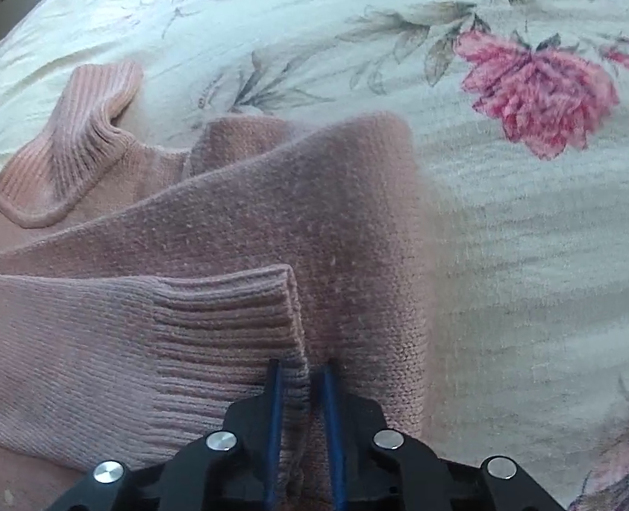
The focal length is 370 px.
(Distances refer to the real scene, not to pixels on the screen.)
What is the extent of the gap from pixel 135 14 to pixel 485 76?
46.7cm

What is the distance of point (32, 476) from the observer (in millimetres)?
131

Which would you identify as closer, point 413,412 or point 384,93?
point 413,412

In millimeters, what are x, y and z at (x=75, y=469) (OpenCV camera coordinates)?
(-115, 102, 128)

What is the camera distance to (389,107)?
0.533 ft

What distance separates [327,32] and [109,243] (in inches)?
7.00

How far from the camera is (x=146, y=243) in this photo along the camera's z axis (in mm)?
160

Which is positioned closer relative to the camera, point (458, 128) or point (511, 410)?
point (511, 410)

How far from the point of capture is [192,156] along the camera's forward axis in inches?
6.37

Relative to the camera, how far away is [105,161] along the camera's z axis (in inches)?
7.61

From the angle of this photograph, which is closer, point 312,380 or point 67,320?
point 312,380

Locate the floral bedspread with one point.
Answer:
(541, 256)

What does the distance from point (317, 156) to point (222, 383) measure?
8.8 centimetres

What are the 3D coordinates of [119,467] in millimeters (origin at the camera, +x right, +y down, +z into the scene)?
(-44, 47, 65)

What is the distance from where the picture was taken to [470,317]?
11.8 centimetres

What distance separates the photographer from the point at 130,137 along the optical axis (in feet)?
0.651

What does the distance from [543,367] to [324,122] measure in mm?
143

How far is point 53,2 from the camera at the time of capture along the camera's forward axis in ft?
1.607
